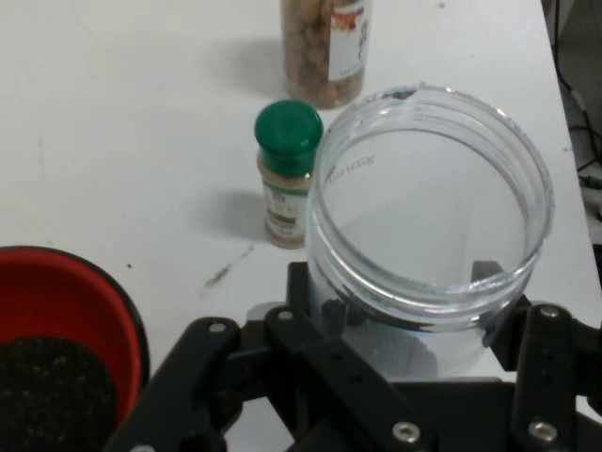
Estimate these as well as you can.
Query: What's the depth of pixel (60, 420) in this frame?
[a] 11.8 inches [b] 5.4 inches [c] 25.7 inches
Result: [a] 11.8 inches
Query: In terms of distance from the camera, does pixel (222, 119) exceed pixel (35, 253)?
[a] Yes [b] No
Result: [a] Yes
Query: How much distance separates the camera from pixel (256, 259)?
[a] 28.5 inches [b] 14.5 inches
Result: [b] 14.5 inches
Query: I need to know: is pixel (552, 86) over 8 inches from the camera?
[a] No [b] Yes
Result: [b] Yes
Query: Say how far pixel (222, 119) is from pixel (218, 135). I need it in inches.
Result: 0.6 inches
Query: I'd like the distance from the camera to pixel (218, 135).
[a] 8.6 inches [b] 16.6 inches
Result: [b] 16.6 inches
